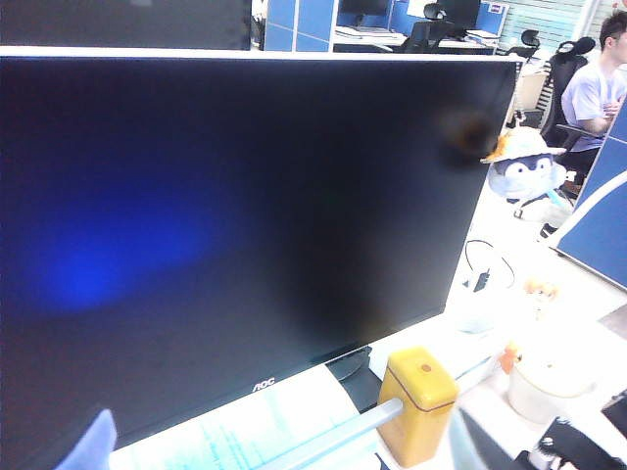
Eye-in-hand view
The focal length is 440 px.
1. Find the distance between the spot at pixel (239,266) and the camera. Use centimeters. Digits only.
34.6
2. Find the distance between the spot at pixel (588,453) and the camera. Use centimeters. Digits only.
47.1
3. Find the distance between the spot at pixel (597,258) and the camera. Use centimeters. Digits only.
220.4
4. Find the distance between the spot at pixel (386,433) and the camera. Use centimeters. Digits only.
60.4
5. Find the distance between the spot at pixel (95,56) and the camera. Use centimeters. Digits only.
23.1
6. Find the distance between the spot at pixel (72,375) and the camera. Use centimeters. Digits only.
31.5
